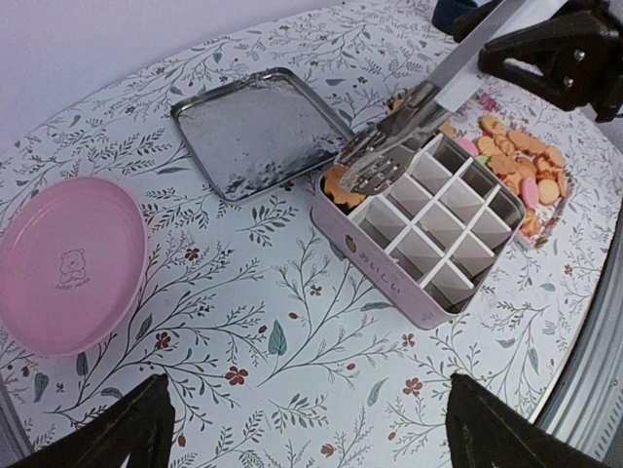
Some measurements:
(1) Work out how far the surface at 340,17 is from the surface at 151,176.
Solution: 49.1 centimeters.
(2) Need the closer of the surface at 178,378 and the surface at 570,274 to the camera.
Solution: The surface at 178,378.
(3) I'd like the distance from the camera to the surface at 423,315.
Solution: 28.4 centimeters.
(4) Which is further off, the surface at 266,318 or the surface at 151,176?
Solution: The surface at 151,176.
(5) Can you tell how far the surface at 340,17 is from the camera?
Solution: 57.2 centimeters.
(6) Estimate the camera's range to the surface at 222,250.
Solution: 32.4 centimeters.
